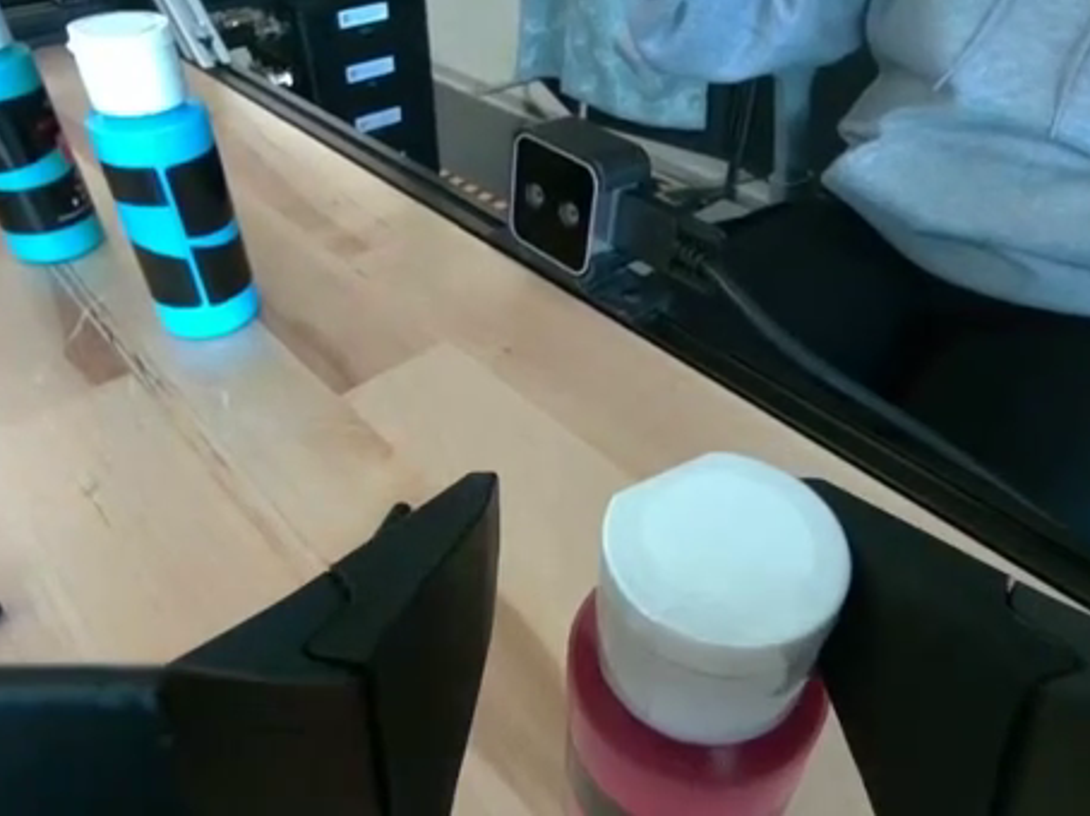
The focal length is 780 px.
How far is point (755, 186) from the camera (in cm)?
222.2
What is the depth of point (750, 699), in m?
0.082
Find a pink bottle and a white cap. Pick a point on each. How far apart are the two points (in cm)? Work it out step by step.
Pink bottle: at (699, 706), depth ≈ 8.3 cm
White cap: at (726, 555), depth ≈ 8.3 cm
Gap across the image ≈ 1.7 cm
Depth gap = 8.3 - 8.3 = 0.0 cm
Straight-line distance = sqrt(gap across the image^2 + depth gap^2) = sqrt(1.7^2 + 0.0^2) = 1.7 cm
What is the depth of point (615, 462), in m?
0.229
